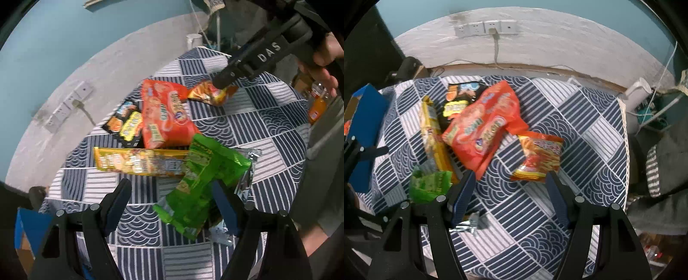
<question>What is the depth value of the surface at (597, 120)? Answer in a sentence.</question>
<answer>Its depth is about 23.2cm.</answer>
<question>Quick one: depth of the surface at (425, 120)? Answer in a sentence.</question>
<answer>I'd say 21.5cm.</answer>
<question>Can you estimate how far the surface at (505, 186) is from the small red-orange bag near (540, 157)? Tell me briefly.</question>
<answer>Close to 8.3cm.</answer>
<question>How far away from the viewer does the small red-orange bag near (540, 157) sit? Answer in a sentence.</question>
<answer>I'd estimate 18.5cm.</answer>
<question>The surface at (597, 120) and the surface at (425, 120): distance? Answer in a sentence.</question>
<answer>My estimate is 34.5cm.</answer>
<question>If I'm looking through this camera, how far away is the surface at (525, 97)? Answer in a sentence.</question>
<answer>It's 25.4cm away.</answer>
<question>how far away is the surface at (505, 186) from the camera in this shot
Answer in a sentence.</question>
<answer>The surface at (505, 186) sits about 22.1cm away.</answer>
